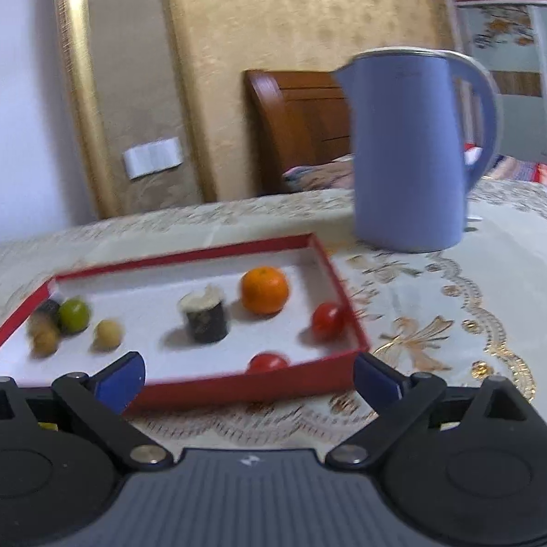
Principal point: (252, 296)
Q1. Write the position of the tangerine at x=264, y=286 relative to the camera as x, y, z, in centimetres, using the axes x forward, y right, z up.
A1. 27.6, 1.3, -1.2

